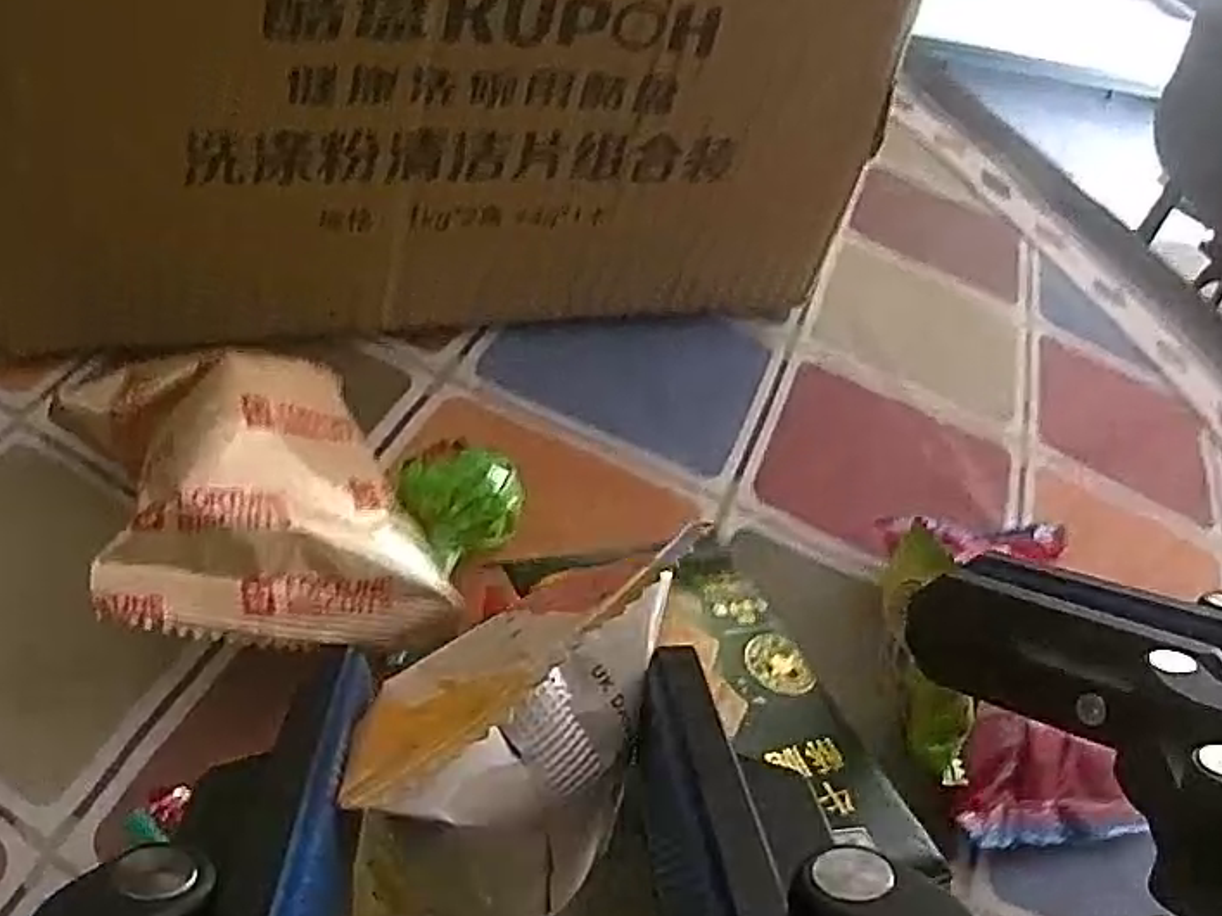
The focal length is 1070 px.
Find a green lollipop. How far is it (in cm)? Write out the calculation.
Pixel: (460, 489)
Endpoints: (436, 446), (492, 551)
Apparent span = √((492 - 436)² + (551 - 446)²) = 119 px
Actual span ≈ 2.4 cm
Depth = focal length × actual span / apparent span = 1070 × 2.4 / 119 = 21.6 cm
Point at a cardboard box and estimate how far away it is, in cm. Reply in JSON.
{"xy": [336, 7], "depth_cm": 19.9}
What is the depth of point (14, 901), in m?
0.150
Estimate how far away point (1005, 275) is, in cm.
35.7
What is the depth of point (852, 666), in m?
0.216
